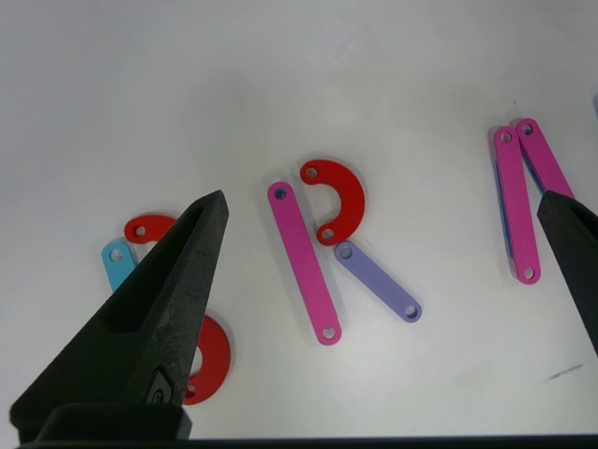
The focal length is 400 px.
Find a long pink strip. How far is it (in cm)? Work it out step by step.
Location: (504, 141)
Endpoints: (502, 127), (531, 284)
Apparent size = √((531 − 502)² + (284 − 127)²) = 160 px
Physical size ≈ 13.1 cm
Distance = focal length × physical size / apparent size = 400 × 13.1 / 160 = 32.8 cm
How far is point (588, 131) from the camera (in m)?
0.35
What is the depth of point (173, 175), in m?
0.31
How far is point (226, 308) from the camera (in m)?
0.31
